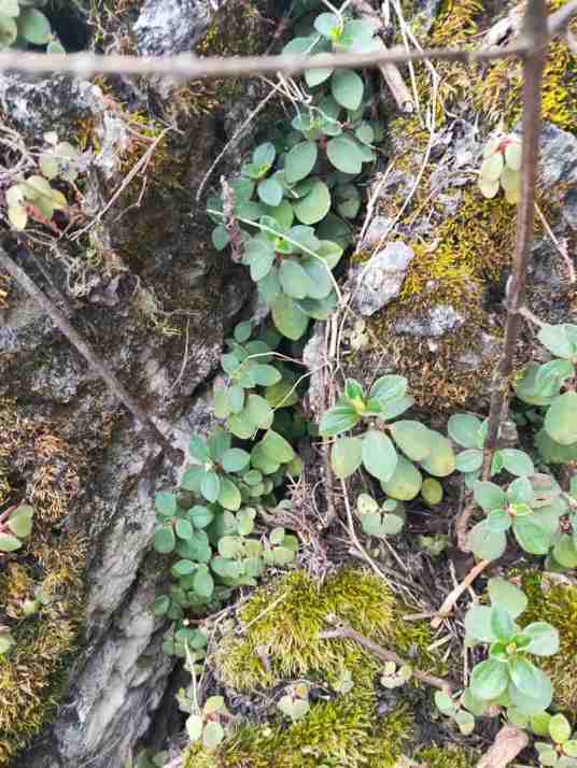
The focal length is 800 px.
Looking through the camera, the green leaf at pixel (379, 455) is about 36.4 centimeters away.
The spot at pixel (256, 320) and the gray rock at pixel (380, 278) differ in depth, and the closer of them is the gray rock at pixel (380, 278).
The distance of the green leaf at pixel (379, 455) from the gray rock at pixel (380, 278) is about 9.1 centimeters.
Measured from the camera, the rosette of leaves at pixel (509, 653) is 34.3 centimeters away.
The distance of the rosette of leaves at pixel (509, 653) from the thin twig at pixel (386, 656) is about 7.2 centimeters.
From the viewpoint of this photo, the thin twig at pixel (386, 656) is 39.5 centimeters away.
